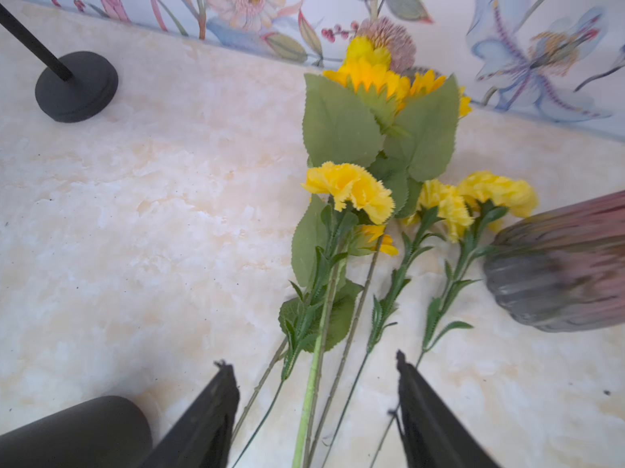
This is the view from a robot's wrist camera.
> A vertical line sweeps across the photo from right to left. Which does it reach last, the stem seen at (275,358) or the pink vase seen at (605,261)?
the stem
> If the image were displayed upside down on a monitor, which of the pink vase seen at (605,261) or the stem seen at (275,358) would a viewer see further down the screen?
the pink vase
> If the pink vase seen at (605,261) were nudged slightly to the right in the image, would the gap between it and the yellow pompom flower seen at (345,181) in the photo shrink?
no
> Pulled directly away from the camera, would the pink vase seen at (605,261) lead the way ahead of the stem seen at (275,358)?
no
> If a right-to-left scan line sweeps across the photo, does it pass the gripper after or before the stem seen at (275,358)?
before
